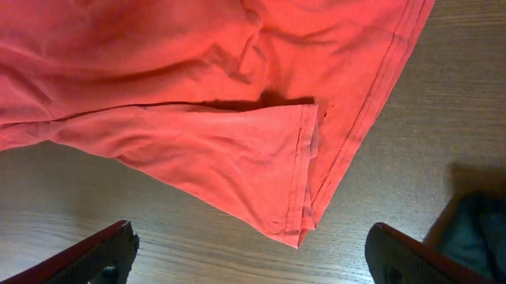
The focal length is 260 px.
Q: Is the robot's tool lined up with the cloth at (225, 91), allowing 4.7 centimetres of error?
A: yes
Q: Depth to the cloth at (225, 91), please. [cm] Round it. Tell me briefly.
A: From the lens, the cloth at (225, 91) is about 26 centimetres away.
